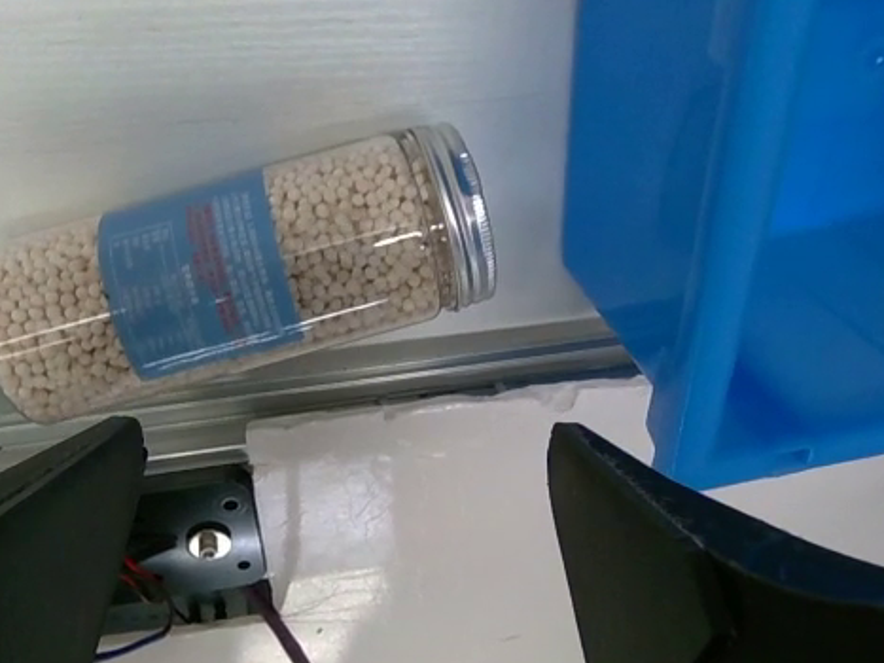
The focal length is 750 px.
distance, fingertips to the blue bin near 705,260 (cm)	9.1
